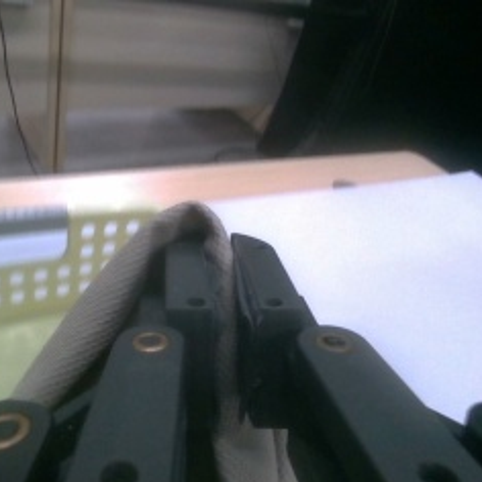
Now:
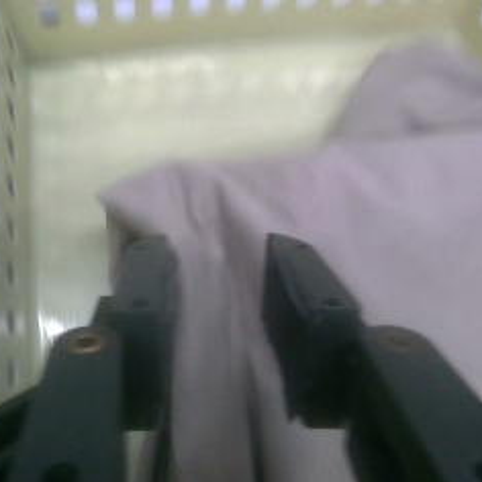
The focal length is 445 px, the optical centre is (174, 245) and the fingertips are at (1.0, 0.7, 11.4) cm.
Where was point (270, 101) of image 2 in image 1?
[23, 360]
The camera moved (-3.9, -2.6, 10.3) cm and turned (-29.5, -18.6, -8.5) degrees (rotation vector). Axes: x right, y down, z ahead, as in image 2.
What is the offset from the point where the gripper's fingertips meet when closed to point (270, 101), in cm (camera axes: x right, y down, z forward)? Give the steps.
In image 1: (23, 360)
Lens distortion: small
Without the rotation = (23, 360) rotated by (29.5, 18.6, 8.5) degrees = (177, 112)
Parallax in x = 177 - 270 = -93 px
Pixels from centre = 177 - 174 = 3 px
Depth = (focal length * move right - pixels from centre * move ahead) / parallax = (445 * (-3.9) - 3 * 10.3) / (-93) = (-1735.5 - 30.9) / (-93) = -1766.4 / (-93) = 19.0 cm
Right of the camera = (x - centre x) * depth / focal length = (270 - 174) * 19.0 / 445 = 4.1 cm
Down from the camera = (y - centre y) * depth / focal length = (101 - 245) * 19.0 / 445 = -6.1 cm
Offset = (right, down, depth) - fingertips = (4.1, -6.1, 19.0) - (1.0, 0.7, 11.4) = (3.1, -6.8, 7.6) cm
Between the fingers? no
